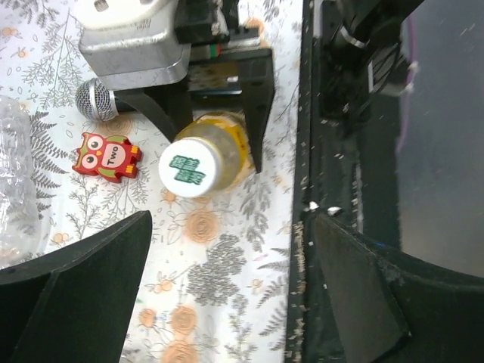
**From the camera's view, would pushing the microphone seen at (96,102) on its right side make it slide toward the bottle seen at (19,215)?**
yes

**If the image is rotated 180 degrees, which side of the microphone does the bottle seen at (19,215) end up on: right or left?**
right

